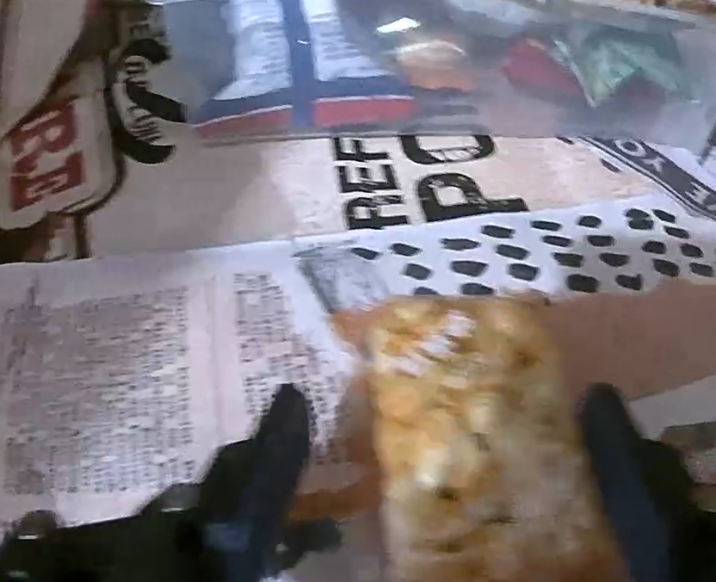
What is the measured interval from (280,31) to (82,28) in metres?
0.122

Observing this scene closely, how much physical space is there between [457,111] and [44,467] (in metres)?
0.204

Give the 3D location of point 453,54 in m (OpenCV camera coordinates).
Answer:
(0.035, -0.092, 0.190)

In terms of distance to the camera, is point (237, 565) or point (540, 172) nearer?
point (237, 565)

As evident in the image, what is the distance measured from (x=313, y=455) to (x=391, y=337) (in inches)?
1.63

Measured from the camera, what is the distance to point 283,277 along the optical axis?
0.175m

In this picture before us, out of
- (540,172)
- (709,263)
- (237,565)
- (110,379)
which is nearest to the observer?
(237,565)

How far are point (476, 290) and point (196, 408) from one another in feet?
0.310

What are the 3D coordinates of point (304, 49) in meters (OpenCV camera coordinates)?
(-0.023, -0.090, 0.186)

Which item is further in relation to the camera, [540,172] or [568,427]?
[540,172]

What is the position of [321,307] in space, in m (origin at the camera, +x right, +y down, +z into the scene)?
(-0.012, 0.005, 0.166)

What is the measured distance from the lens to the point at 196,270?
176 millimetres

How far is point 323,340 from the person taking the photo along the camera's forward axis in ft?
0.523

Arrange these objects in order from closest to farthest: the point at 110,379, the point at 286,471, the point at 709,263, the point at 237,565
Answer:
1. the point at 237,565
2. the point at 286,471
3. the point at 110,379
4. the point at 709,263

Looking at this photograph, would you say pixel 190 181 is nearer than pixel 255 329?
No

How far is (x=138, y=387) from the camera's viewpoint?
0.488 feet

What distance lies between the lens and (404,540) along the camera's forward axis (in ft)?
0.333

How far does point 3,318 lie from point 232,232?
94 mm

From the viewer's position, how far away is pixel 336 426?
143mm

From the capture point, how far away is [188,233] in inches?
7.40

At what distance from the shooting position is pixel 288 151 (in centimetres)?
21.6

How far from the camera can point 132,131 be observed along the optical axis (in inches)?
8.84

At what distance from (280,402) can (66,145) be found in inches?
7.48
